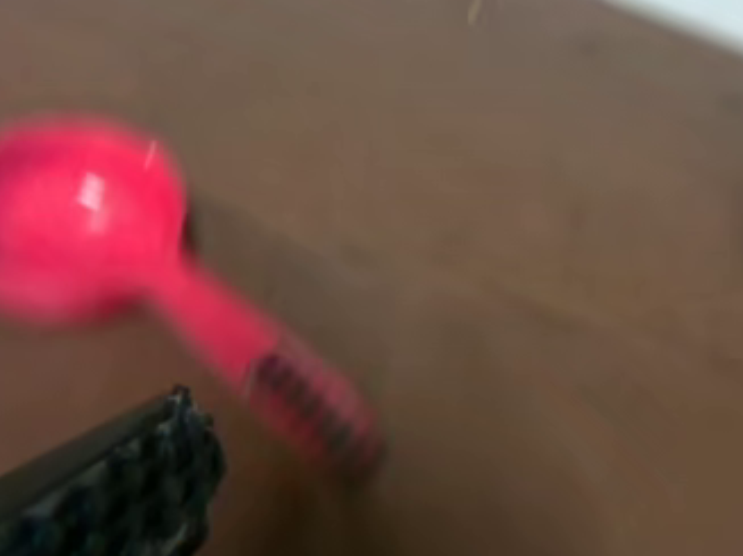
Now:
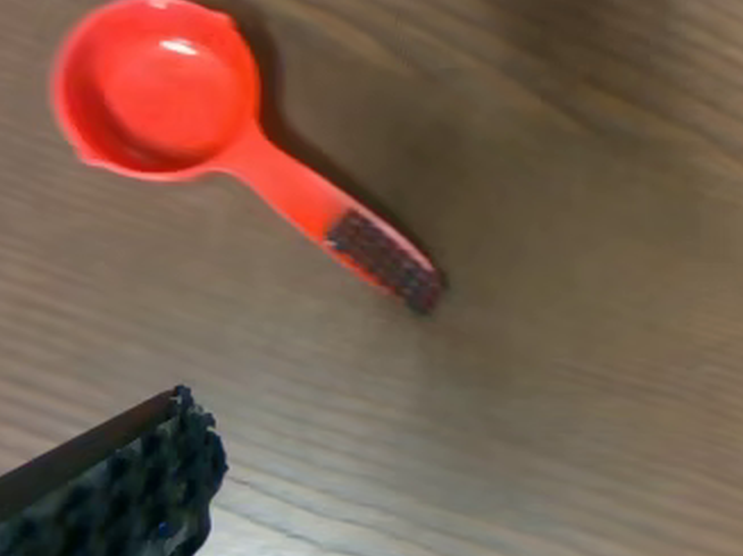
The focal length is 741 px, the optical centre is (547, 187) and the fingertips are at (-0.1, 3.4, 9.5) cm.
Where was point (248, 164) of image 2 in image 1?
[163, 284]
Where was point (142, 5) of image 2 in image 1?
[64, 132]
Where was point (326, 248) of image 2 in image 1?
[247, 390]
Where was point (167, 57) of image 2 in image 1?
[80, 187]
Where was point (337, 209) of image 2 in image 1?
[264, 344]
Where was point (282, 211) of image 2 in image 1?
[200, 337]
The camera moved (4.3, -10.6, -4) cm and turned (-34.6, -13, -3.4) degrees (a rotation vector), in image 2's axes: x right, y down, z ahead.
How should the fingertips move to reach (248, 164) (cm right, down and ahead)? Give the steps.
In image 1: (163, 284)
Lens distortion: small
Corrected for the turn = (163, 284) rotated by (34.6, 13, 3.4) degrees = (338, -202)
Parallax in y = -202 - 164 = -366 px
Pixels from centre = -202 - 187 = -389 px
Depth = (focal length * move down - pixels from centre * move ahead) / parallax = (741 * (-10.6) - (-389) * (-4)) / (-366) = (-7854.6 - 1556) / (-366) = -9410.6 / (-366) = 25.7 cm
Right of the camera = (x - centre x) * depth / focal length = (248 - 547) * 25.7 / 741 = -10.4 cm
Down from the camera = (y - centre y) * depth / focal length = (164 - 187) * 25.7 / 741 = -0.8 cm
Offset = (right, down, depth) - fingertips = (-10.4, -0.8, 25.7) - (-0.1, 3.4, 9.5) = (-10.3, -4.2, 16.2) cm
Would the fingertips close on that exact spot? no
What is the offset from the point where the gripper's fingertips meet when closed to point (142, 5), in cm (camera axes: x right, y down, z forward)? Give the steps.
In image 1: (64, 132)
Lens distortion: small
Corrected for the turn = (64, 132) rotated by (34.6, 13, 3.4) degrees = (206, -397)
Parallax in y = -397 - 5 = -402 px
Pixels from centre = -397 - 187 = -584 px
Depth = (focal length * move down - pixels from centre * move ahead) / parallax = (741 * (-10.6) - (-584) * (-4)) / (-402) = (-7854.6 - 2336) / (-402) = -10190.6 / (-402) = 25.3 cm
Right of the camera ≈ -14.0 cm
Down from the camera ≈ -6.3 cm
Offset = (right, down, depth) - fingertips = (-14.0, -6.3, 25.3) - (-0.1, 3.4, 9.5) = (-13.9, -9.7, 15.8) cm
Would the fingertips close on that exact spot? no
